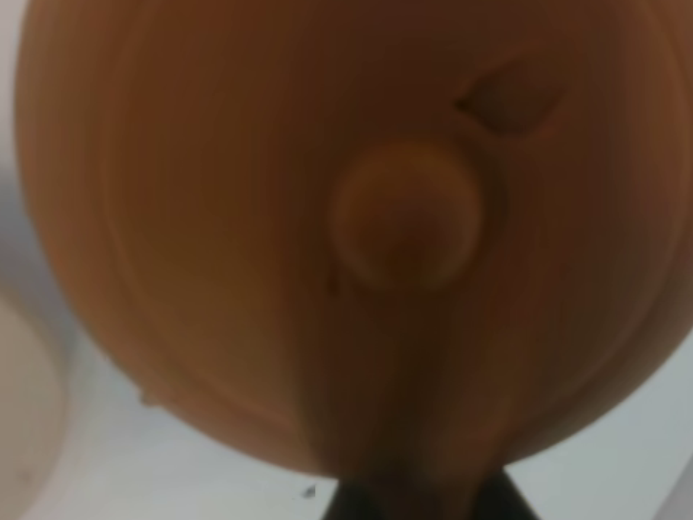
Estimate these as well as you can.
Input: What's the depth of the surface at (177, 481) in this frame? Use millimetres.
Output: 251mm
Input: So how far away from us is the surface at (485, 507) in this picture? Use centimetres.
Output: 10.1cm
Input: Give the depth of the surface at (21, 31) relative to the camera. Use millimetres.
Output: 170mm
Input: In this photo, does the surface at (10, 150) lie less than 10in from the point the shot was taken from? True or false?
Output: True
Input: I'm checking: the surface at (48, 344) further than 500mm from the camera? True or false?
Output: False
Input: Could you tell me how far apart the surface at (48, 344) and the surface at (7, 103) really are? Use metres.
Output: 0.059m
